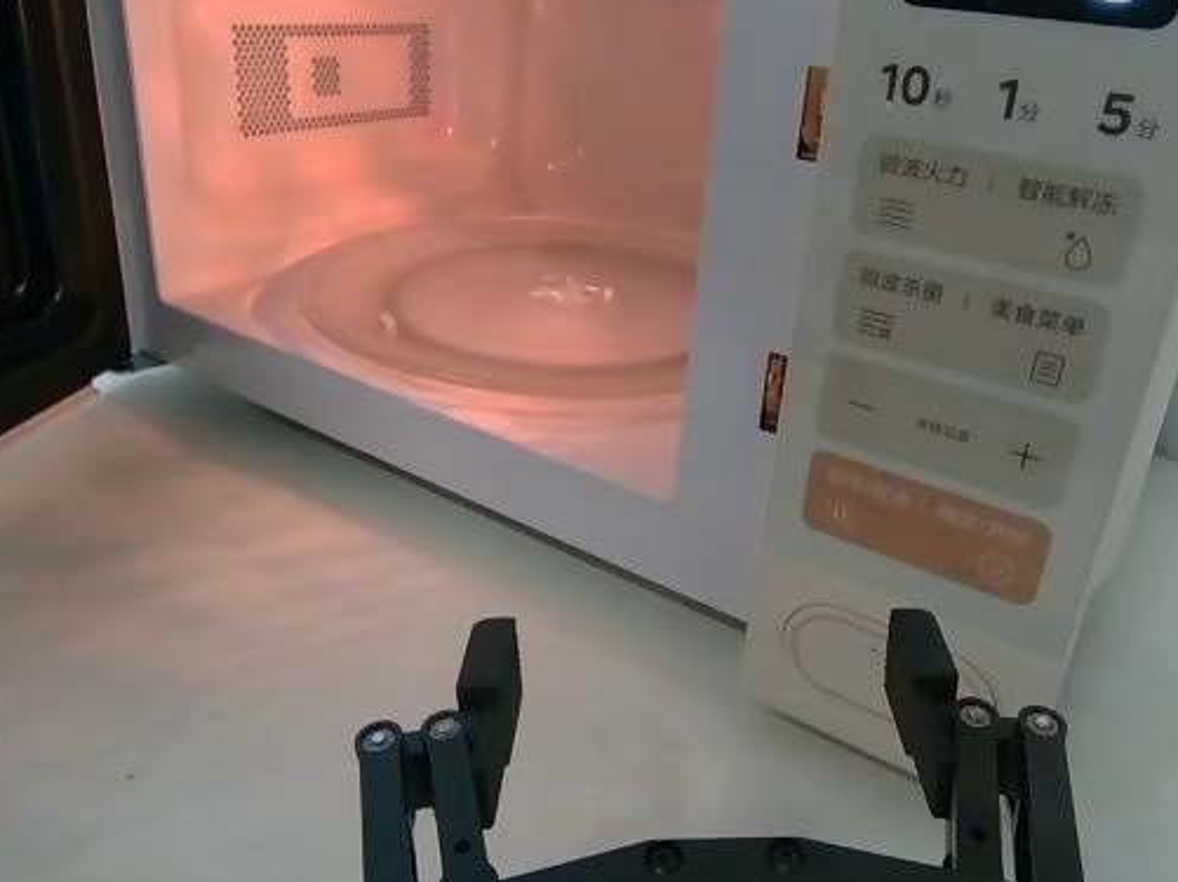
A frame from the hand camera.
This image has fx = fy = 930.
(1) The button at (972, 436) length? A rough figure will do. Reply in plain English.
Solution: The true length of the button at (972, 436), not its pixel size, is 6 centimeters.
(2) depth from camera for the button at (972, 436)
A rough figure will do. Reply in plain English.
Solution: The z-distance from the camera to the button at (972, 436) is 22 centimeters.
